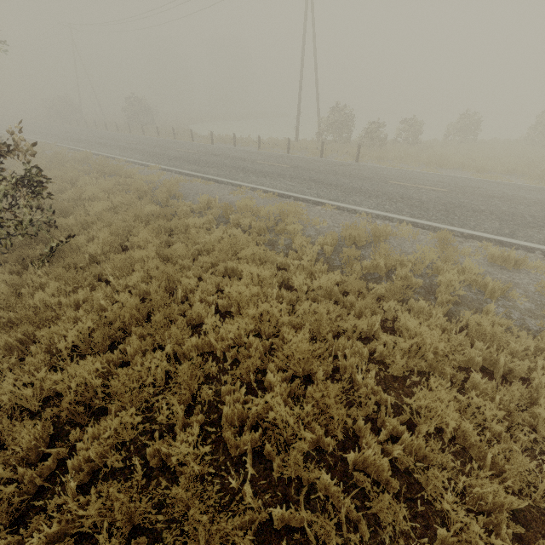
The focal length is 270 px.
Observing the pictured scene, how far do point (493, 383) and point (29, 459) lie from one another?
18.8 ft

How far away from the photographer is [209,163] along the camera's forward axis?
1534cm

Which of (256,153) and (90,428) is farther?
(256,153)

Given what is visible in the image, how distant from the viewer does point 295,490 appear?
2953mm

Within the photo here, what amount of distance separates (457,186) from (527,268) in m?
6.23

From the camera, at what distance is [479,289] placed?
5.69m

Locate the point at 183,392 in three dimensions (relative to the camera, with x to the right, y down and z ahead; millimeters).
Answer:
(-1169, 1583, 3580)

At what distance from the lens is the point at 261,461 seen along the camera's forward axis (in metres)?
3.19

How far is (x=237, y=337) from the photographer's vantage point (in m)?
4.53

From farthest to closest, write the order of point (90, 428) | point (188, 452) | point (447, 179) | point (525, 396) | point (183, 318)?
point (447, 179), point (183, 318), point (525, 396), point (90, 428), point (188, 452)

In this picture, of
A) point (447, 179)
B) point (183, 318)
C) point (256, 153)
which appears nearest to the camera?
point (183, 318)

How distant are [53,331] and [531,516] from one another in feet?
21.4

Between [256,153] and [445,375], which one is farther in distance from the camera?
[256,153]

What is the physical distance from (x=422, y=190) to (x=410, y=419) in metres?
9.72

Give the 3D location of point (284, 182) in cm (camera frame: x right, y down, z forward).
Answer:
(54, -394, 1195)

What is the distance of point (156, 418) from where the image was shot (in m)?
3.61

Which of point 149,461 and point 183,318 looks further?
point 183,318

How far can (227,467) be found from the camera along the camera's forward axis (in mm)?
3137

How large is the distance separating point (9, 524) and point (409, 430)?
446 cm

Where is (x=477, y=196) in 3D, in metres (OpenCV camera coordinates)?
(7.56, -2.81, 10.06)

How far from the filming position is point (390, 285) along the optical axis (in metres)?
5.32

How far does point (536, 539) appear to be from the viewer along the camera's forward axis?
2.62 meters
